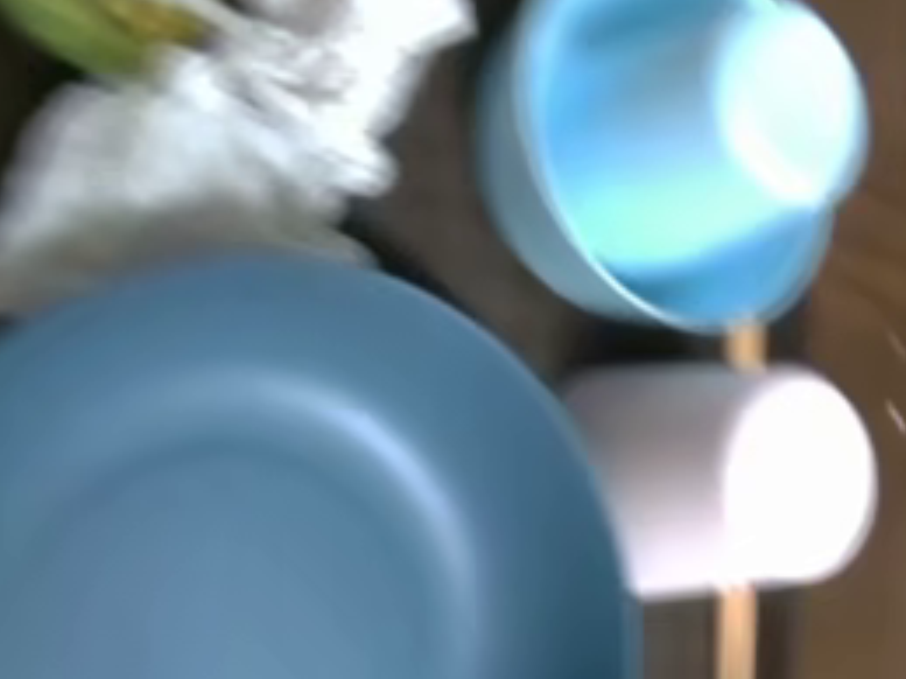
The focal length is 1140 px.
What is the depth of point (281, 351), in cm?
30.0
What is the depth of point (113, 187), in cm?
28.1
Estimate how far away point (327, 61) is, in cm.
29.0
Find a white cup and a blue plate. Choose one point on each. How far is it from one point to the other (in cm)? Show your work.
White cup: at (736, 463), depth ≈ 29.9 cm
Blue plate: at (222, 617), depth ≈ 30.3 cm
Offset in the image plane ≈ 14.2 cm
Depth offset = 30.3 - 29.9 = 0.4 cm
Straight-line distance = √(offset in the image plane² + depth offset²) = √(14.2² + 0.4²) = 14.2 cm
